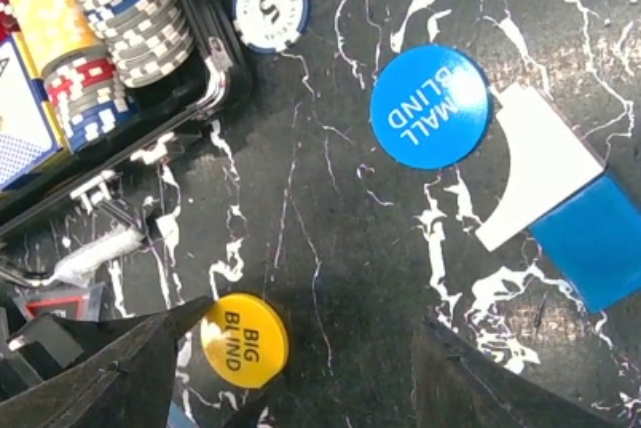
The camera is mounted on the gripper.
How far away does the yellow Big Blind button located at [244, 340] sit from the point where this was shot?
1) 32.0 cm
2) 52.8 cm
1)
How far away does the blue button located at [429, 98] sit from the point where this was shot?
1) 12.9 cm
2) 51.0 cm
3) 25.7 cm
3)
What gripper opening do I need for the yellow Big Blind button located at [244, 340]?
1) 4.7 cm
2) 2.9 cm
1)
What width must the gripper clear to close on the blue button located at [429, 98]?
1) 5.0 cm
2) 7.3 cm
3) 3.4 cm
1)
